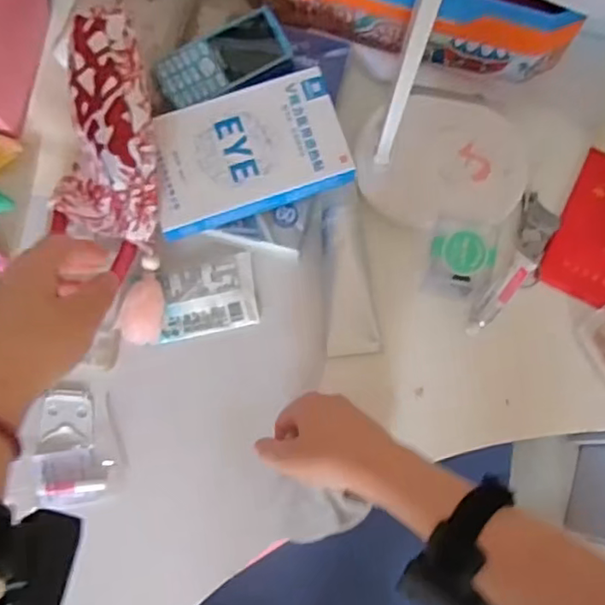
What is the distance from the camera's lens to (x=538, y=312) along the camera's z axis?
54.6 cm

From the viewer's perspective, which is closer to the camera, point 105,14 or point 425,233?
point 105,14

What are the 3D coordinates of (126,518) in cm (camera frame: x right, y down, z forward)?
(-16.0, 20.2, 51.6)

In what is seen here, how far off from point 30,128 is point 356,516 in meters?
0.459

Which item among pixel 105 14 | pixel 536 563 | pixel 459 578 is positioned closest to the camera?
pixel 536 563

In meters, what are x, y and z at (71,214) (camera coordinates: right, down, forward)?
(-0.201, -0.067, 0.567)

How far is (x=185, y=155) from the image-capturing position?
0.537m

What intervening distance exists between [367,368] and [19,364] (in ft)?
0.992

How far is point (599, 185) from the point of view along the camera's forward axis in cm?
57.8

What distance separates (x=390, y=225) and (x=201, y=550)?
34.5 centimetres

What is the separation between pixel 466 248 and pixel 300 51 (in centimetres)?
23.0

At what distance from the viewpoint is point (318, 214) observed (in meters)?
0.557

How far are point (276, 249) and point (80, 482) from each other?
27.4cm

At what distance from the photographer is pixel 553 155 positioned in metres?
0.584

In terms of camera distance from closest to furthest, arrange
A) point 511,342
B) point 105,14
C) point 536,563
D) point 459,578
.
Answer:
point 536,563 < point 459,578 < point 105,14 < point 511,342

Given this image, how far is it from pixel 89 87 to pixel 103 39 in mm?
35

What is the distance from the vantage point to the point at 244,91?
1.814 ft

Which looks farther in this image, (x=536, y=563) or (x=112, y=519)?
(x=112, y=519)

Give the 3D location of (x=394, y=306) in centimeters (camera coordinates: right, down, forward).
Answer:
(8.9, 1.1, 55.4)

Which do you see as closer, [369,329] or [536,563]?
[536,563]

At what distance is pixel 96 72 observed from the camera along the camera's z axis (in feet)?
1.617

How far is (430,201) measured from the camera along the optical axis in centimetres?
56.2

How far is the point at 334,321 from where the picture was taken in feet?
1.805
